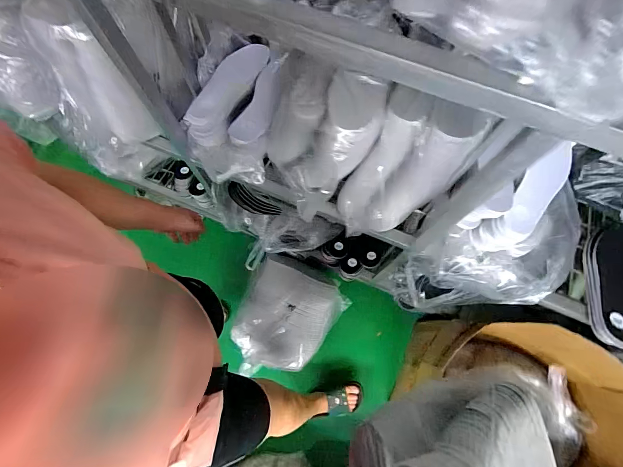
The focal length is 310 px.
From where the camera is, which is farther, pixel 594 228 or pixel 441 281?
pixel 594 228

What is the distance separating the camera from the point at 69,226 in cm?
21.6

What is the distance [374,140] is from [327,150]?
0.075 metres

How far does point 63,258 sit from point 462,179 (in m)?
0.496

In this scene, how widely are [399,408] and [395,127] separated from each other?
376mm

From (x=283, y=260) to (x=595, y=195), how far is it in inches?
31.32

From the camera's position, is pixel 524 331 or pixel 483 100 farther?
pixel 524 331

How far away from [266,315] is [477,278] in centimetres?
59.6

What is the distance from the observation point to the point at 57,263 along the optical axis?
0.644 ft

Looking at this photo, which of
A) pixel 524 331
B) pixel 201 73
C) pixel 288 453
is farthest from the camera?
pixel 288 453

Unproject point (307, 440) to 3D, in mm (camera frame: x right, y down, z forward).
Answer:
(-15, 719, 1086)

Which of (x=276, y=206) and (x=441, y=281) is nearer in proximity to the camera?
(x=441, y=281)

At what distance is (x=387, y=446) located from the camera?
34.1 cm

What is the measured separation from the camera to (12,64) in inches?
23.91

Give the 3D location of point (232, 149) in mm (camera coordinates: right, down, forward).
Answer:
(-154, -164, 613)

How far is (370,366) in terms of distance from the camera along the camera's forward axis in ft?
3.594

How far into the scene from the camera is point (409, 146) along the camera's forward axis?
46.0 cm

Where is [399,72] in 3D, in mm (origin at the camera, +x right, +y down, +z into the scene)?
(78, -142, 277)

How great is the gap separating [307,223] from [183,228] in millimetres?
383

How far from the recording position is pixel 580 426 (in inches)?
33.04

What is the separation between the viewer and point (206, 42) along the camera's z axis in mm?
581

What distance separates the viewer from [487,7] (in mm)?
213

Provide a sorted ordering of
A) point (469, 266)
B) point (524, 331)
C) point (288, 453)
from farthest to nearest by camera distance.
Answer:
point (288, 453), point (524, 331), point (469, 266)
